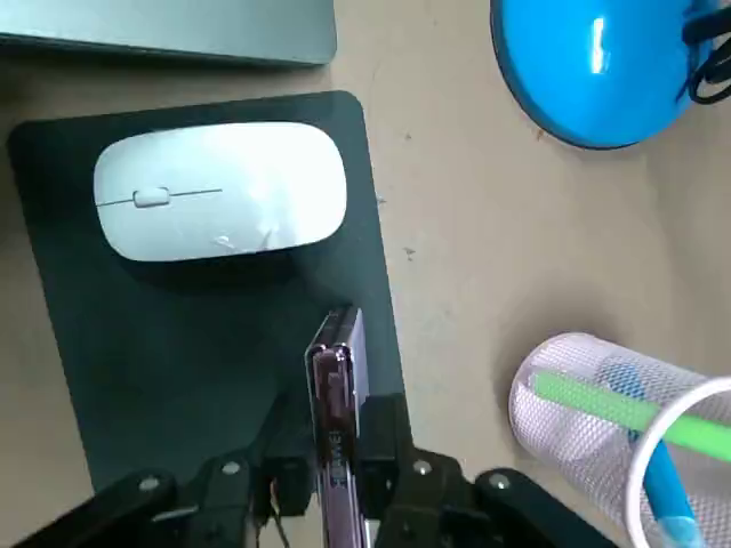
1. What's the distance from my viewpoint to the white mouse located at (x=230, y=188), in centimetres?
19.3cm
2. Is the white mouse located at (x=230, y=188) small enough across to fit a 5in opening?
Yes
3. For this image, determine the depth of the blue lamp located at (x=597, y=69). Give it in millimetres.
247mm
